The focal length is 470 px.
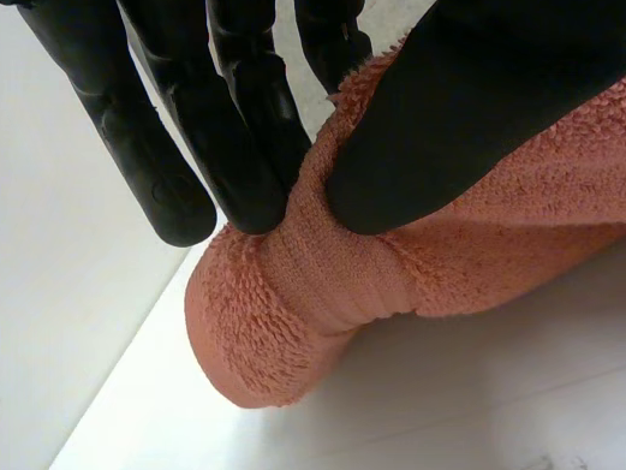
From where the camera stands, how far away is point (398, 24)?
616 mm

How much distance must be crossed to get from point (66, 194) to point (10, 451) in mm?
207

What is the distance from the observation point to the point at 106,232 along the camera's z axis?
427 mm

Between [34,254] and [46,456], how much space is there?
0.14 metres

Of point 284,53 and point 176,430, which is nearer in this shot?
point 176,430

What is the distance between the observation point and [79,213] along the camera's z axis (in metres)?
0.40

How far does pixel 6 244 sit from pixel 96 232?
0.317ft

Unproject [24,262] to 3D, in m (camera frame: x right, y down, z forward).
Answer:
(-0.203, 0.019, 0.328)

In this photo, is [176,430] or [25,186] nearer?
[176,430]

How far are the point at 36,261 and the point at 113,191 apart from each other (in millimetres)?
139

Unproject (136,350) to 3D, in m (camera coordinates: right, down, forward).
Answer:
(-0.142, 0.093, 0.377)

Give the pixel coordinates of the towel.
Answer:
(309, 308)

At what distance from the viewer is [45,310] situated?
1.079 feet

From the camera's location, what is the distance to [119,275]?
16.56 inches

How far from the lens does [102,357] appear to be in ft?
1.19

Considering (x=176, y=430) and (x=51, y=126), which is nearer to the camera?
(x=176, y=430)

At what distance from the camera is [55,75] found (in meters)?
0.44

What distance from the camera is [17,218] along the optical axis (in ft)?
1.10
